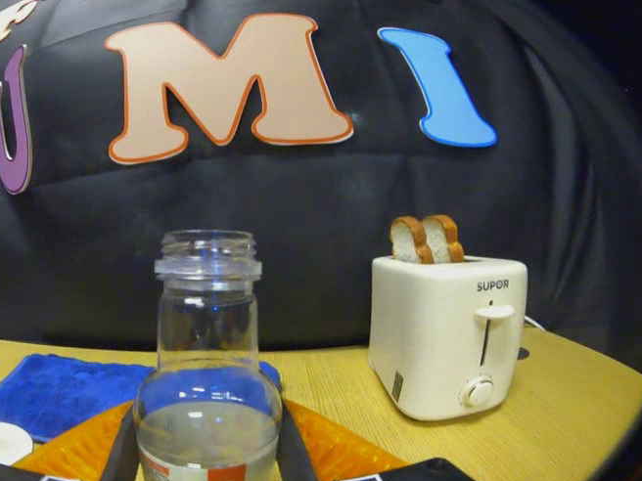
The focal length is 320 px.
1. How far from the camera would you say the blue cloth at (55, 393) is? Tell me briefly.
Close to 21.9 centimeters.
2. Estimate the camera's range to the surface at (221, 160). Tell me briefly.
45.9 centimeters from the camera.
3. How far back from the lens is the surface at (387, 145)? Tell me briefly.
Close to 49.8 centimeters.
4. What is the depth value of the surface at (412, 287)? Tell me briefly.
31.1 centimeters.
